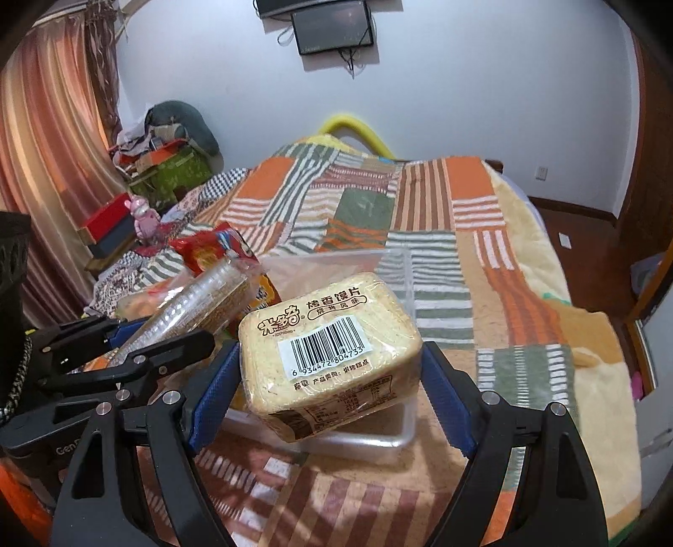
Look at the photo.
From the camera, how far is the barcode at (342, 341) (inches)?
Approx. 4.0 inches
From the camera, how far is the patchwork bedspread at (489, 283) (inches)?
Approx. 10.6 inches
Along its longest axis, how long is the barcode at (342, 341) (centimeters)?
Approx. 3.4 centimeters
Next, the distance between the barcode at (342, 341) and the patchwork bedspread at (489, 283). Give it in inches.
Approx. 10.0 inches
